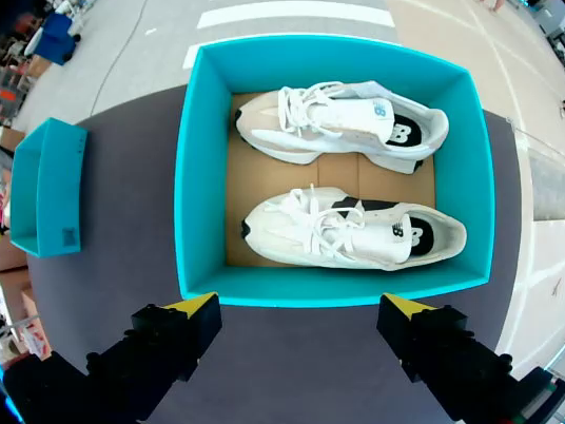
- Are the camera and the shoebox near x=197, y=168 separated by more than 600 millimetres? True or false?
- false
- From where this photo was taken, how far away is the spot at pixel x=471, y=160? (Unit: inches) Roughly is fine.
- 9 inches or so.
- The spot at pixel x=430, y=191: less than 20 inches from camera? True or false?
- true
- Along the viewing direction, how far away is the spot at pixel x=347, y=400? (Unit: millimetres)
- Depth: 327 millimetres.
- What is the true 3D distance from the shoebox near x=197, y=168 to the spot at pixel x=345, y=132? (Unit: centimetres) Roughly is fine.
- It's about 17 centimetres.
